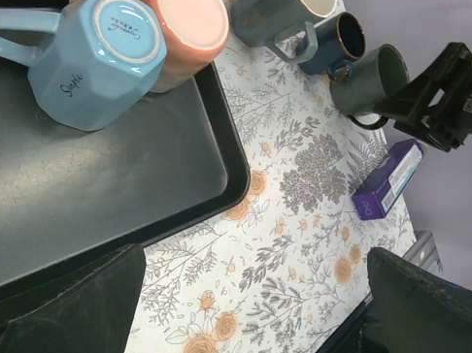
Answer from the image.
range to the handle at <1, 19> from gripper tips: 24.9 cm.
